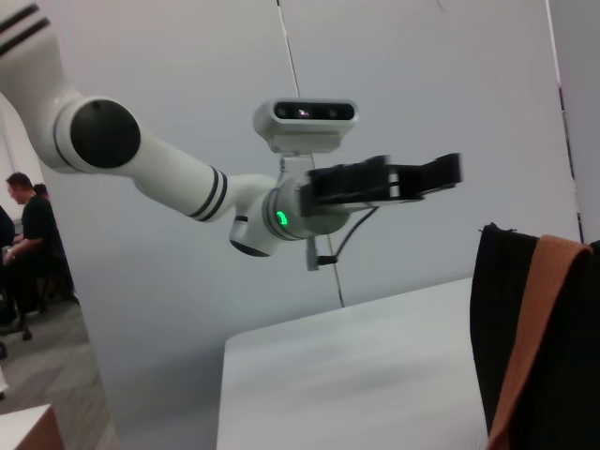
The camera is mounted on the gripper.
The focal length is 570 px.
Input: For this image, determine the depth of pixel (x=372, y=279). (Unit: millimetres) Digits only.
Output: 926
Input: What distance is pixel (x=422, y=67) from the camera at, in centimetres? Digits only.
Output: 88
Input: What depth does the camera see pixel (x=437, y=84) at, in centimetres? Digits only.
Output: 89
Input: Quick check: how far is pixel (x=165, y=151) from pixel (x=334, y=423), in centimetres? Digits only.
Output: 30
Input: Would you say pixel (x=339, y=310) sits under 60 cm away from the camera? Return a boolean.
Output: False
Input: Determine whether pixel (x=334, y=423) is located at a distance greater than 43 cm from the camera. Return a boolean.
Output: True
